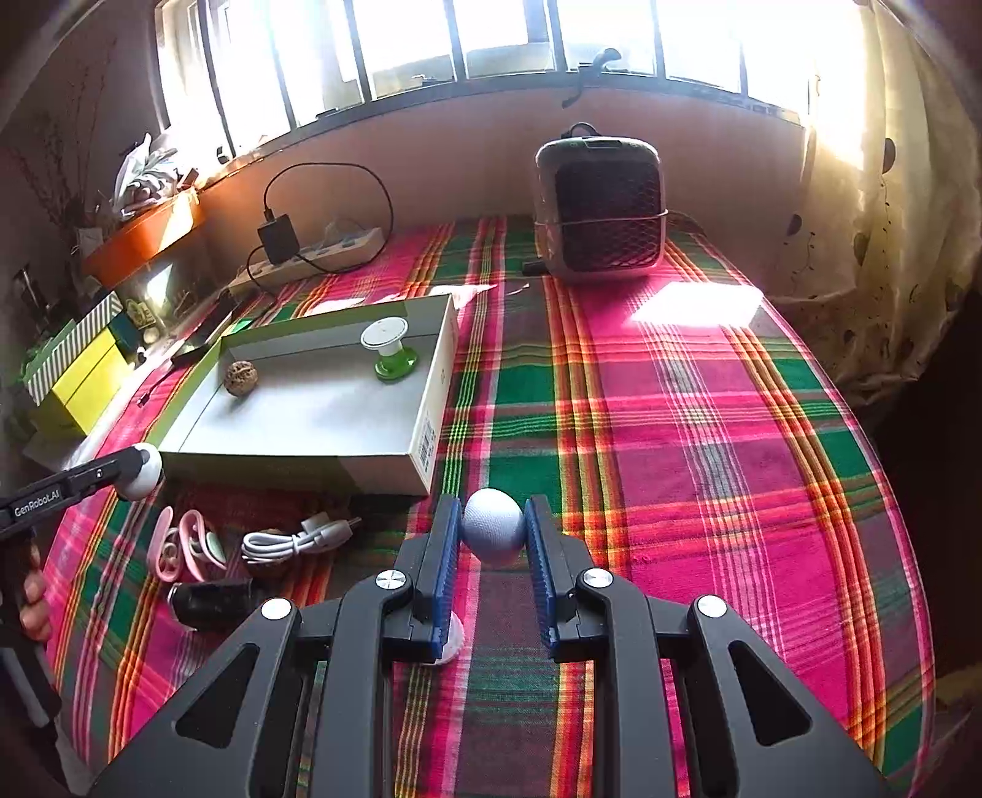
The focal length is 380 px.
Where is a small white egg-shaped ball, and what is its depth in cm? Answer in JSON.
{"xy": [492, 516], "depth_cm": 11.1}
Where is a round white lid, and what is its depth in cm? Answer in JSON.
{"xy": [386, 331], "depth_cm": 24.8}
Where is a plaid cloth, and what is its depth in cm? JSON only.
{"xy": [707, 461], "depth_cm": 18.0}
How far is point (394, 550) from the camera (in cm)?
17.2
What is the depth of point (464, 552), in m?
0.167
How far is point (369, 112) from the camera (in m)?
0.402
